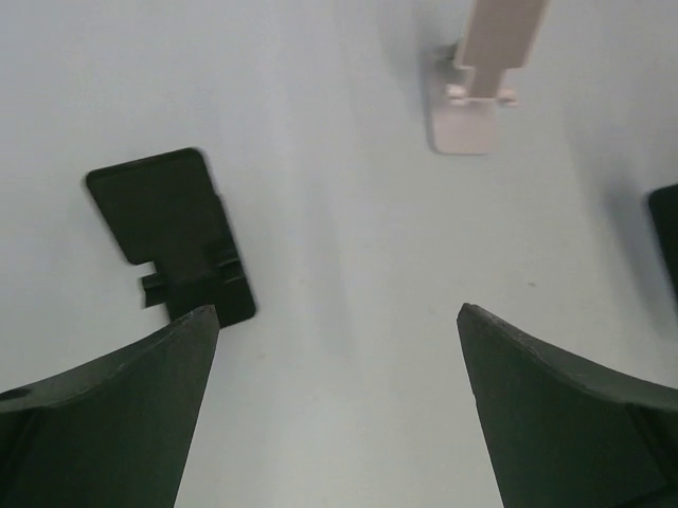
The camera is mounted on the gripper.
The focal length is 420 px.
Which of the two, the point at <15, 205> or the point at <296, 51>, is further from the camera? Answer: The point at <296, 51>.
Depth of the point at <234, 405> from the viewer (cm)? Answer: Around 33.1 centimeters.
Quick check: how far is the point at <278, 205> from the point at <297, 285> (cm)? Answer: Just about 7.3 centimeters.
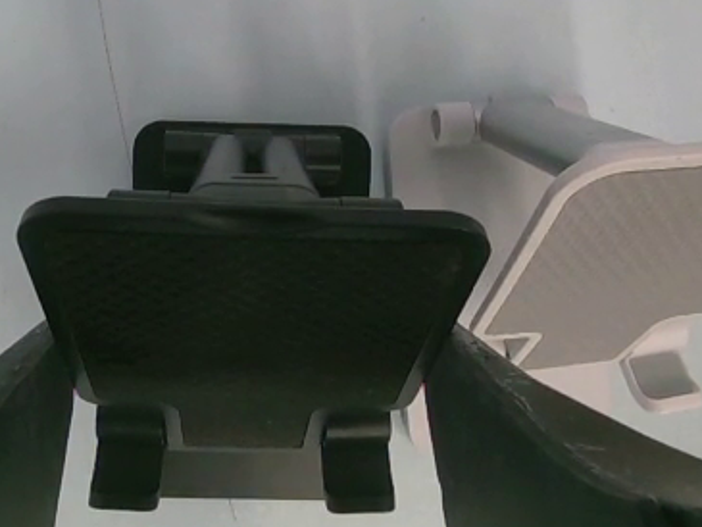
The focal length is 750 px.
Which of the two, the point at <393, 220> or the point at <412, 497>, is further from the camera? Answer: The point at <412, 497>.
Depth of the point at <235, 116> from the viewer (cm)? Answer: Around 22.7 centimeters.
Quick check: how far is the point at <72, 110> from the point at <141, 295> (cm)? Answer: Just about 12.6 centimeters.
